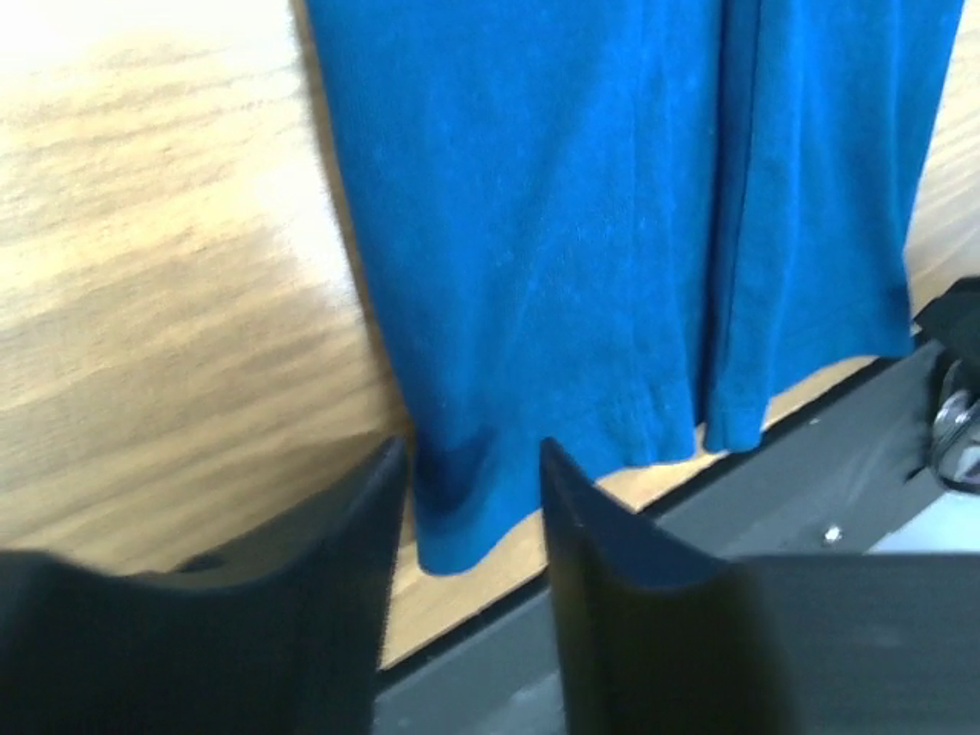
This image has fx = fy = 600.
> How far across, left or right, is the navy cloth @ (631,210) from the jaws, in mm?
right: 43 mm
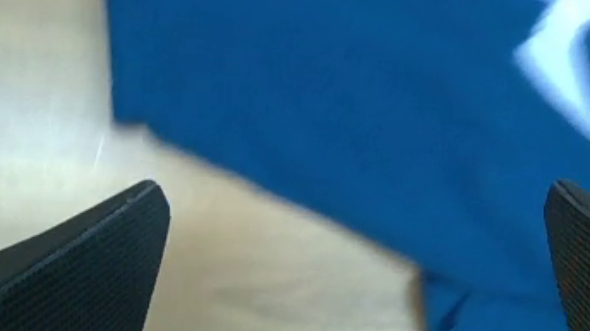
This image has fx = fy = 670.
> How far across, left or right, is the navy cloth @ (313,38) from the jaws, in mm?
left: 26 mm
